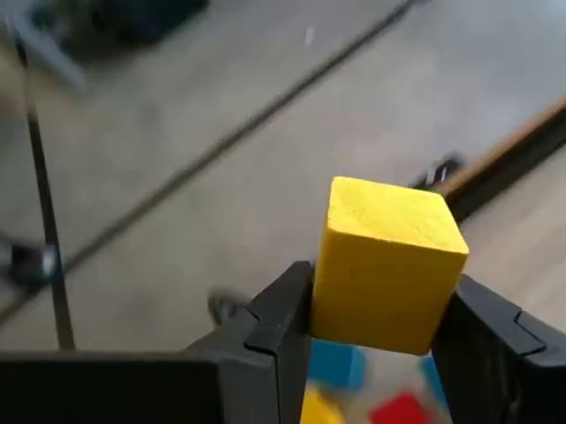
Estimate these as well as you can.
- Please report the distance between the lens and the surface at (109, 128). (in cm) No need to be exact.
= 219
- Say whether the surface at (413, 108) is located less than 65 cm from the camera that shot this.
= Nope
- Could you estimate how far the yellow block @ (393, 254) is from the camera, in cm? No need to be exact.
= 8
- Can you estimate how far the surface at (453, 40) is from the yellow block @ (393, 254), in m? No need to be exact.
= 1.68
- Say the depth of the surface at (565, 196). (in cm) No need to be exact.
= 25
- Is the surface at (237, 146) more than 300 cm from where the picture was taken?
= Nope
